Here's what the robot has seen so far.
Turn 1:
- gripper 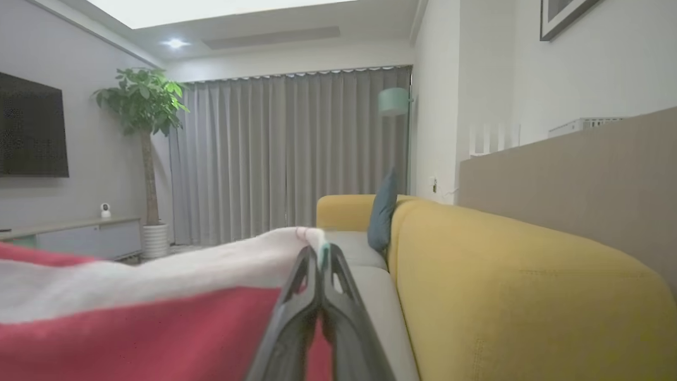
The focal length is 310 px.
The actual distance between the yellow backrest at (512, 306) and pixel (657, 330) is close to 0.2 meters.
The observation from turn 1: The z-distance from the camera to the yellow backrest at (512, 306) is 0.4 meters.
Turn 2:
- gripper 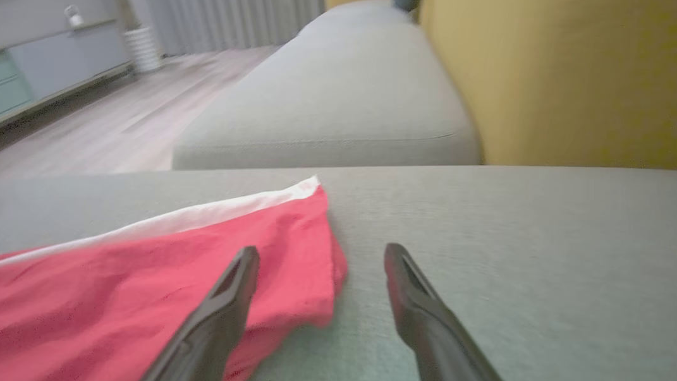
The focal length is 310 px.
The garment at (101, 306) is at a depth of 0.2 meters.
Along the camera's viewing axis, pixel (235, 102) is 0.7 meters out.
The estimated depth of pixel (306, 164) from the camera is 0.5 meters.
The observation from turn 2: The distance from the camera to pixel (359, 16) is 1.6 meters.
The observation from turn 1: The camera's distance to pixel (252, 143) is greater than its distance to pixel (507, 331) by 3.5 meters.
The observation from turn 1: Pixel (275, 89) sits 3.9 meters from the camera.
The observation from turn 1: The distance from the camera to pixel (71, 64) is 2.7 meters.
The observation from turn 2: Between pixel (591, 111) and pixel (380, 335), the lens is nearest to pixel (380, 335).
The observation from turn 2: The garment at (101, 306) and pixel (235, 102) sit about 0.6 meters from each other.
